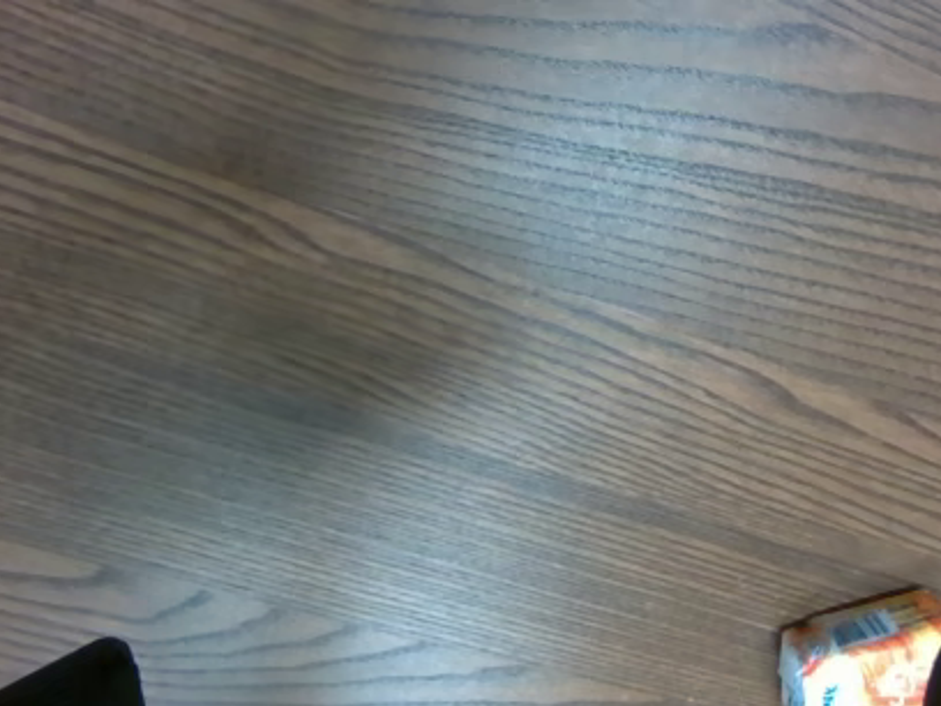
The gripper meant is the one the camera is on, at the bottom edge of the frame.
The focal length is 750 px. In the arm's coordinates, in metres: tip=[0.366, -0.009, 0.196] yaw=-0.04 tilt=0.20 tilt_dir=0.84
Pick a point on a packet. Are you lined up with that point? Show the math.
Packet: at (856, 656)
Going straight down, the gripper lands at: (448, 347)
Gap right in the image ≈ 0.173 m
Gap up in the image ≈ -0.132 m
Image right, in the arm's axes = (cos(yaw), sin(yaw)) = (cos(-0.04), sin(-0.04)) = (0.999, -0.040)
Image up, in the arm's axes = (-sin(yaw), cos(yaw)) = (0.040, 0.999)
Move = gap right × image right + gap up × image up = 0.173 × (0.999, -0.040) + (-0.132) × (0.040, 0.999) = (0.168, -0.139) m
Goal = tip + move = (0.366, -0.009) + (0.168, -0.139) = (0.534, -0.148) m
Length of the move = √(0.168² + (-0.139)²) = 0.218 m
Lined up (within 0.02 m)? 0.218 ≥ 0.02, so no
